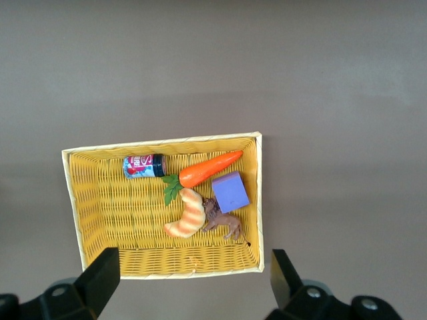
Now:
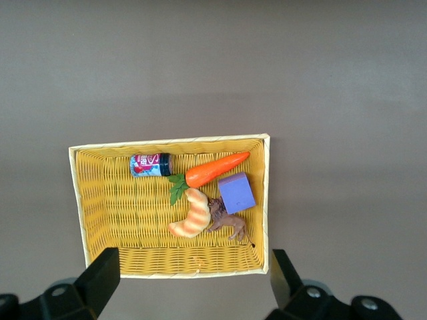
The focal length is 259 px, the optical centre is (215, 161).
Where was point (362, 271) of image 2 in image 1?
[359, 268]
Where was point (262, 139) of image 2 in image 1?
[254, 137]
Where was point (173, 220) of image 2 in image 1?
[169, 220]
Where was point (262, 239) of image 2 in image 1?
[257, 237]
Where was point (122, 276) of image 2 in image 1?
[120, 276]
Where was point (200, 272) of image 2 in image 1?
[196, 272]
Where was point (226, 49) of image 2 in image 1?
[216, 48]
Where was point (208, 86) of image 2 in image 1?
[200, 86]
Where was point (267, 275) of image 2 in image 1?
[265, 274]
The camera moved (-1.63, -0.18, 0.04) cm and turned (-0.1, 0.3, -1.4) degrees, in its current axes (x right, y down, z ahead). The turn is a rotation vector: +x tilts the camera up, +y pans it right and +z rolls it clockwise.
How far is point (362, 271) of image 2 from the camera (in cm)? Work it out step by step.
Match in image 1: (359, 268)
Lens distortion: small
Without the rotation = (359, 268) rotated by (0.1, -0.3, 1.4) degrees = (354, 271)
Disparity in x = 354 - 362 = -8 px, too small to triangulate
Depth by eye: about 59.7 cm
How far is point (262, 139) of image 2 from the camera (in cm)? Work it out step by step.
Match in image 1: (254, 137)
Lens distortion: small
Without the rotation = (254, 137) rotated by (0.1, -0.3, 1.4) degrees = (253, 138)
Disparity in x = 253 - 262 = -9 px, too small to triangulate
Depth by eye: about 48.9 cm
